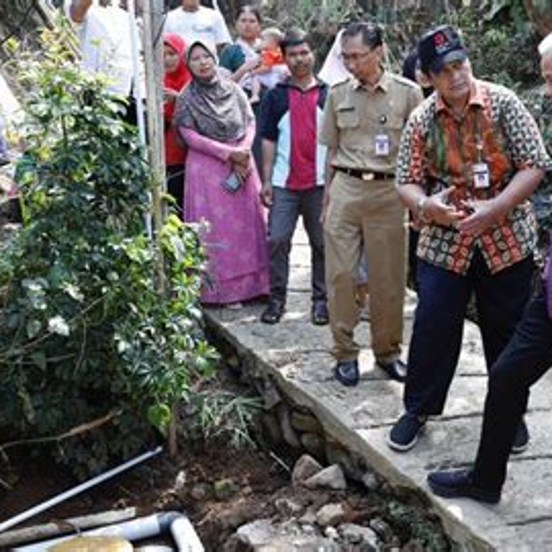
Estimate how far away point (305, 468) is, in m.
4.828
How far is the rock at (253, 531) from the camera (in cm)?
414.1
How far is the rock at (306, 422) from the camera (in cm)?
515.6
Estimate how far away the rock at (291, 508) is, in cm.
440.0
